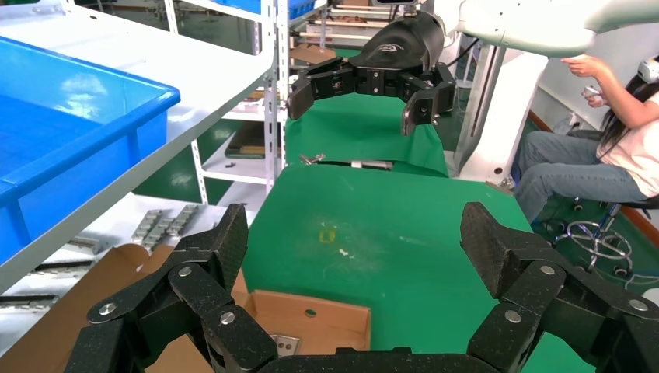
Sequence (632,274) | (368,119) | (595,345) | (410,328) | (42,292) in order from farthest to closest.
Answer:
(632,274) > (368,119) > (42,292) > (410,328) > (595,345)

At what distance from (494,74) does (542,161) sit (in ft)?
2.00

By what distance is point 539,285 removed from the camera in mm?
97

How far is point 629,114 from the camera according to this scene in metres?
1.37

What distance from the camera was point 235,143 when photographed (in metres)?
1.92

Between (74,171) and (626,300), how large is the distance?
348 millimetres

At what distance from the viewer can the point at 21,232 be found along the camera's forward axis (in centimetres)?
24.5

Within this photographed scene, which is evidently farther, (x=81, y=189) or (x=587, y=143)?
(x=587, y=143)

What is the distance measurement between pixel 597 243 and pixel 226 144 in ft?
6.99

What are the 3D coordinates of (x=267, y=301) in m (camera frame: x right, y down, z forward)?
(-0.094, 0.166, 0.503)

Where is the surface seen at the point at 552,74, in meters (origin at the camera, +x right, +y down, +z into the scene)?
(2.175, -1.145, 3.289)

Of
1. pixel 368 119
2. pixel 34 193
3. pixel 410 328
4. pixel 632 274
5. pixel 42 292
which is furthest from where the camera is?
pixel 632 274

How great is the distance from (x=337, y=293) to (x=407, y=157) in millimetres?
970

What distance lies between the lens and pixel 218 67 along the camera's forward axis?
0.63 m

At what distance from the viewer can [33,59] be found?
386mm

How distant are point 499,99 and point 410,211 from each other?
49.91 inches

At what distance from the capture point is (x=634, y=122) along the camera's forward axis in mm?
1371

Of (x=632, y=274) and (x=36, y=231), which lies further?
(x=632, y=274)

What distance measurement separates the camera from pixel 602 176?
1.46 meters

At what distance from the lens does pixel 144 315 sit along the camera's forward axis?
9.6 cm

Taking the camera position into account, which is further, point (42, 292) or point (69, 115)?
point (42, 292)

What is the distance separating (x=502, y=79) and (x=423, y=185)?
1141 millimetres

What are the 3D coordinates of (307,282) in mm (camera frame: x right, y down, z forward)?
(-40, 159, 587)
